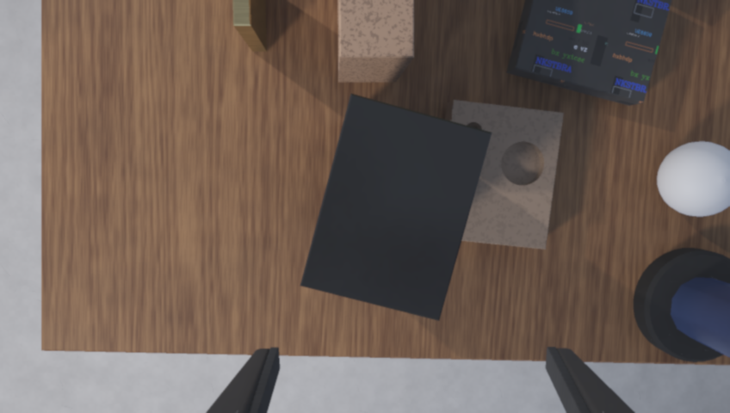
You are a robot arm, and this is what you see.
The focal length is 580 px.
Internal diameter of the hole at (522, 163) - 3.3 cm
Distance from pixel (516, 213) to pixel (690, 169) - 12.7 cm
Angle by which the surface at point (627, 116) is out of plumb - 90 degrees
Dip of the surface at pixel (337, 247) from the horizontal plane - 0 degrees
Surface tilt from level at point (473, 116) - 0 degrees
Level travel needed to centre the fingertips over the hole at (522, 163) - 13.1 cm
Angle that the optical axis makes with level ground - 85 degrees
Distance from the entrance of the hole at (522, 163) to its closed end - 0.9 cm
